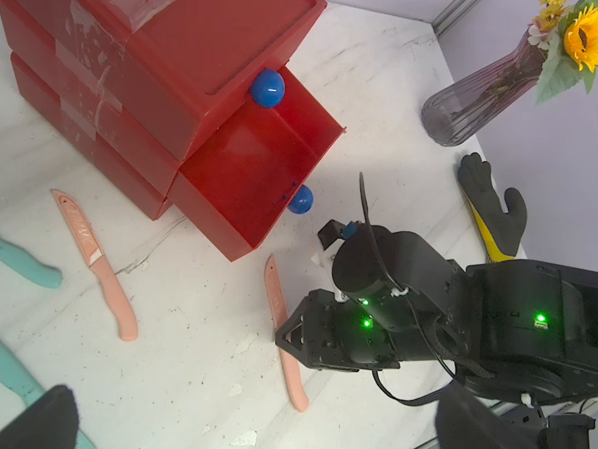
Operator: Is the pink knife at <76, 218> still farther away than 500 mm along the line the tool tip is pointing? Answer yes or no.
Robot: No.
Operator: Which way should I jog the tool to line it up with the pink knife at <76, 218>, left or right?
Robot: Left.
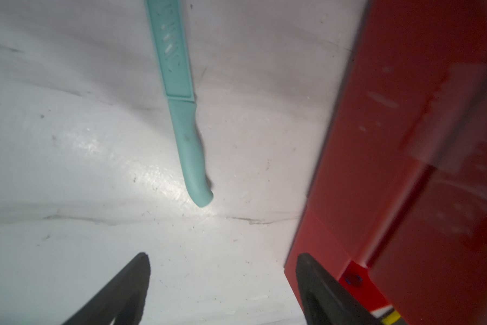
Operator: Is the teal fruit knife still farther away than 39 mm along the line the tool tip is pointing? Answer yes or no.
Robot: Yes.
Operator: Which way should I jog the tool to line it up with the handle at <181, 108>, left or right?
Robot: Left.
